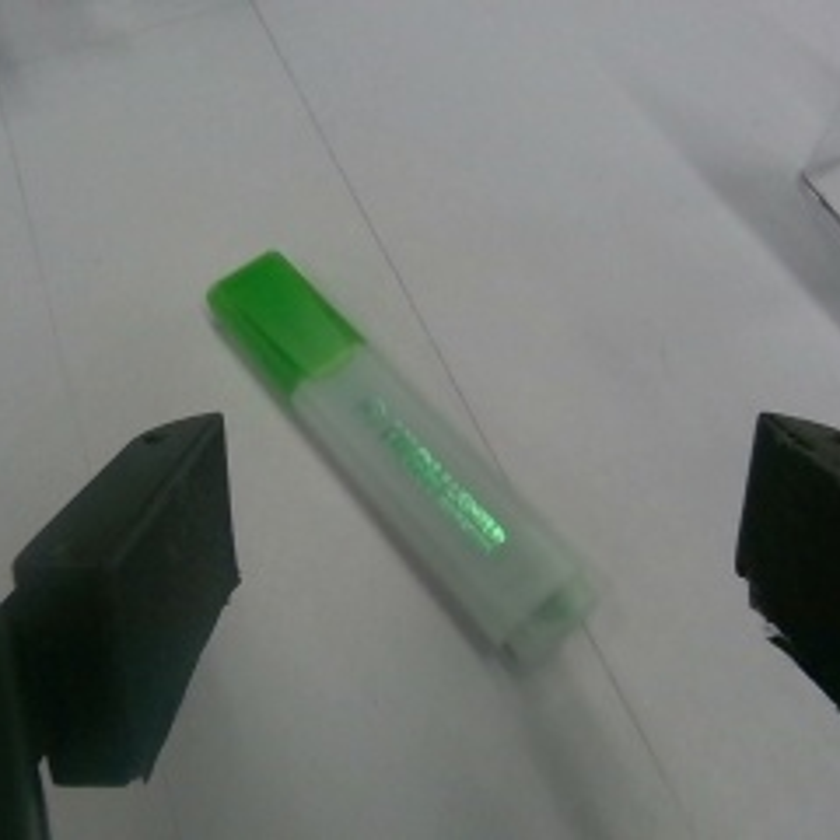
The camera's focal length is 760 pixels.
In this image, is the green cap narrower than 4 centimeters? Format: JSON
Answer:
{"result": true}
Range to the green cap in cm? Format: JSON
Answer:
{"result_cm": 18.1}
